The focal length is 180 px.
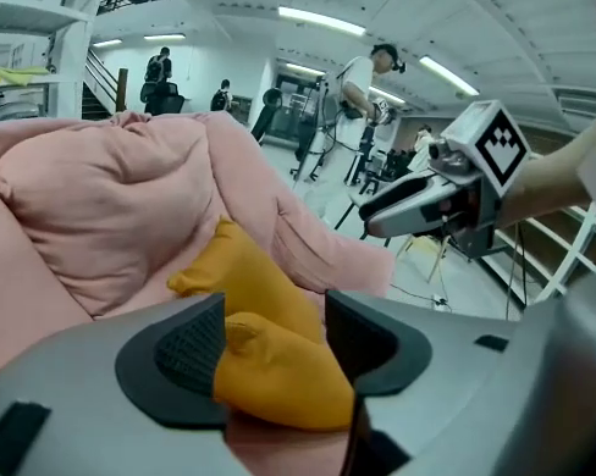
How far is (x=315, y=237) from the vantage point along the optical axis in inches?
20.99

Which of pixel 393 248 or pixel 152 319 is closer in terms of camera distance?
pixel 152 319

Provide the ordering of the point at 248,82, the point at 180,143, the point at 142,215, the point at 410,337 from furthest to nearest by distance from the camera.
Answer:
1. the point at 248,82
2. the point at 180,143
3. the point at 142,215
4. the point at 410,337

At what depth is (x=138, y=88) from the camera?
7.737ft

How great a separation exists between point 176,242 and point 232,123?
337 millimetres

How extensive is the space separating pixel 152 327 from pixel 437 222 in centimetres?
22.7

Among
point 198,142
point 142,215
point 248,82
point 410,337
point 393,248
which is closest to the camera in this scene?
point 410,337

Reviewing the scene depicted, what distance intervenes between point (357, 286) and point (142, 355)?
573 mm

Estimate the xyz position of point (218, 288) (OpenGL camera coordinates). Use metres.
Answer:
(-0.118, -0.080, -0.263)

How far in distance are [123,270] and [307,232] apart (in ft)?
1.41

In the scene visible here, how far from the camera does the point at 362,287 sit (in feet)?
1.83

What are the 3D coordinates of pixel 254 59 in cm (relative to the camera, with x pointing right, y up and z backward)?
(-84.7, 384.3, -278.6)

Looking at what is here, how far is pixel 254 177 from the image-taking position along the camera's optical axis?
1.444 feet

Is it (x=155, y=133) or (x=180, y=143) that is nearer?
(x=155, y=133)

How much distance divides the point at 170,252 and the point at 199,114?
334mm

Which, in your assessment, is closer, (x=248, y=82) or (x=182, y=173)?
(x=182, y=173)

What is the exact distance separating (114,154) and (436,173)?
0.37 m

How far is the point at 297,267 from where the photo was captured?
20.61 inches

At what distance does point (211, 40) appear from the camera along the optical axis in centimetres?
236.3

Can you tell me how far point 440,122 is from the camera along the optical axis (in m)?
3.75

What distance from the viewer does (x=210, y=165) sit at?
359 mm

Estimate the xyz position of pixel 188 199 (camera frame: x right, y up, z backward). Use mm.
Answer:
(-185, 61, -275)

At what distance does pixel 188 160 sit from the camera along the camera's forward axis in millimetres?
266
